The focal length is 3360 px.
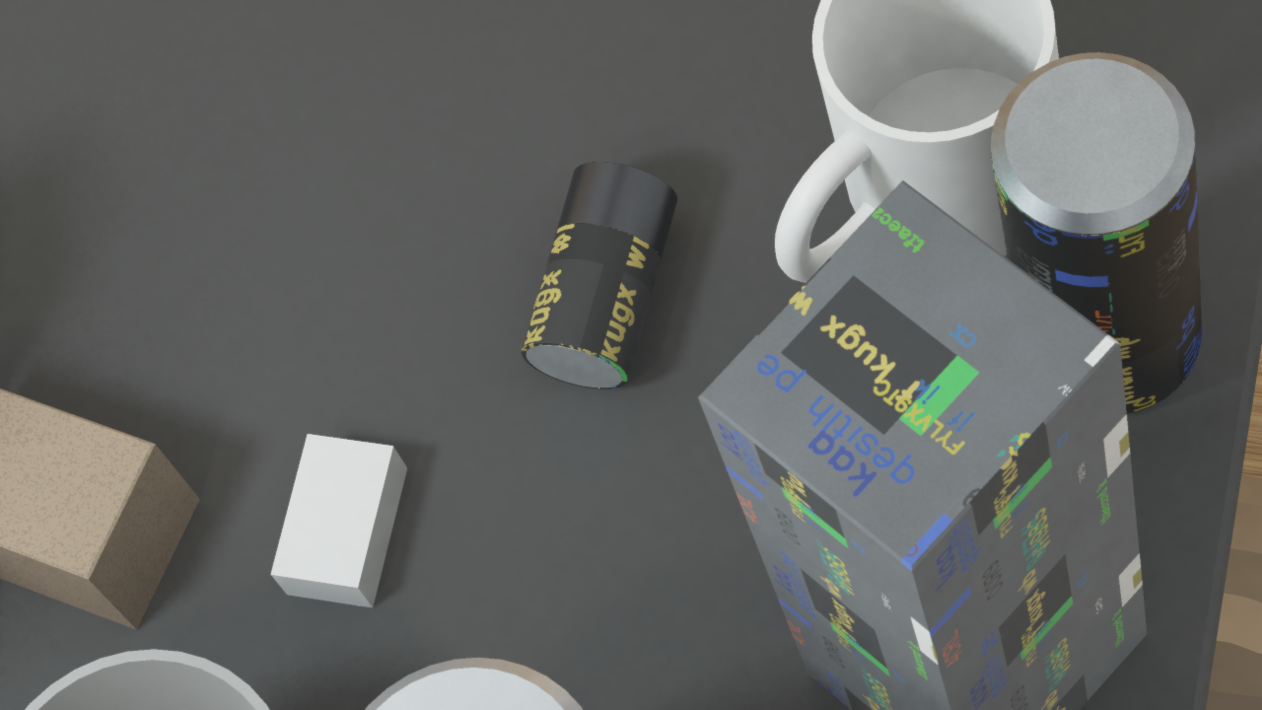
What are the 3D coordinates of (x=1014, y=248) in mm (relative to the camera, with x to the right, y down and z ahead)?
(104, -29, 908)

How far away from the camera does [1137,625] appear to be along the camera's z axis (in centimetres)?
94.3

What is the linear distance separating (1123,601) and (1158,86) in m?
0.142

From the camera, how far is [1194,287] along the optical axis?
0.938m

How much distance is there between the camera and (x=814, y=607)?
0.879 meters

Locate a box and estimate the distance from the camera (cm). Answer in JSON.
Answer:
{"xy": [938, 474], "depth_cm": 76.1}

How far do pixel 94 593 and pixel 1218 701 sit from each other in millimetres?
936

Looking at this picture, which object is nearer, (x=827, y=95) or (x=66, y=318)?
(x=827, y=95)

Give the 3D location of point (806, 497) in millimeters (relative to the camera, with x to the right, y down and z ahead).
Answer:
(41, 33, 776)

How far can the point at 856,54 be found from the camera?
0.999 m

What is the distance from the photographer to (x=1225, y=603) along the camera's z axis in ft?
5.927

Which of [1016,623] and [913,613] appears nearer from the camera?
[913,613]

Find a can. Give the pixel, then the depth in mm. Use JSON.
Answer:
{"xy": [1107, 207], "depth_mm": 866}

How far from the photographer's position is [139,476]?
980 mm

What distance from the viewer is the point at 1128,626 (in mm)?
936

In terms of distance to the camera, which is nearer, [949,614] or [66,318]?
[949,614]

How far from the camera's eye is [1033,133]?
2.879ft

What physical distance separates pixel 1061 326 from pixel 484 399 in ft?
0.956

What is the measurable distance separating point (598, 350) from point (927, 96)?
13.5 centimetres
